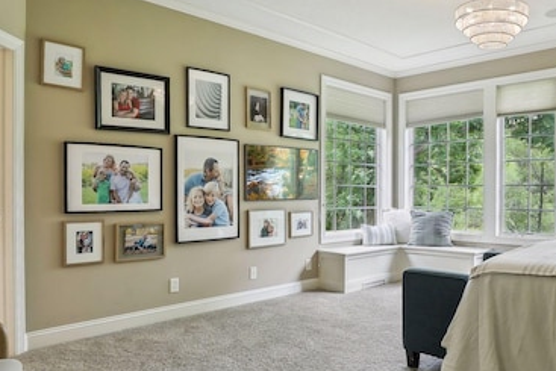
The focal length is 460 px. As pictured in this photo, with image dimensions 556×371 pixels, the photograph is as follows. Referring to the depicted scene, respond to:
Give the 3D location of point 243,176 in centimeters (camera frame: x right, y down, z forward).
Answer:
(-32, -9, 473)

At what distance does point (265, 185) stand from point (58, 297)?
2.05 metres

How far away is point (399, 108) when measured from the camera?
6.22 meters

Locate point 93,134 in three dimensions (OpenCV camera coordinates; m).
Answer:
(-1.40, -0.40, 3.94)

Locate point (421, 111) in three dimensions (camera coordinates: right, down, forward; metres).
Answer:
(1.95, -1.01, 6.00)

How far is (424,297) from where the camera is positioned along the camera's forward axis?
2681 millimetres

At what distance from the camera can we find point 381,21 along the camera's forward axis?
451cm

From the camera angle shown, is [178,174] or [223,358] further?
[178,174]

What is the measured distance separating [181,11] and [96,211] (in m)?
1.91

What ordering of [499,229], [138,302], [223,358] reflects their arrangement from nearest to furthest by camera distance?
1. [223,358]
2. [138,302]
3. [499,229]

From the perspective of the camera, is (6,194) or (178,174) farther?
(178,174)

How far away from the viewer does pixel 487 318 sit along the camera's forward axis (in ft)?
7.17

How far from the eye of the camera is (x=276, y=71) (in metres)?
5.03

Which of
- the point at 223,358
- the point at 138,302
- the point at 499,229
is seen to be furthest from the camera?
the point at 499,229

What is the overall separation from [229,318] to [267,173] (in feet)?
5.02

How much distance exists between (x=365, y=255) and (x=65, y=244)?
3009mm

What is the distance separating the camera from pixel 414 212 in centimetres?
580

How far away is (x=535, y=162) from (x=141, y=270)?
4.21m

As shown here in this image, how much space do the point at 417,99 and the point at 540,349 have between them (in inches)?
178

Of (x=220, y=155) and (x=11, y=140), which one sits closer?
(x=11, y=140)

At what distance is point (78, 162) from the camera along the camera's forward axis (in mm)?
3828

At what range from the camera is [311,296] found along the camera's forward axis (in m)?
4.92

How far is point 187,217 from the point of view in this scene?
4.34 m
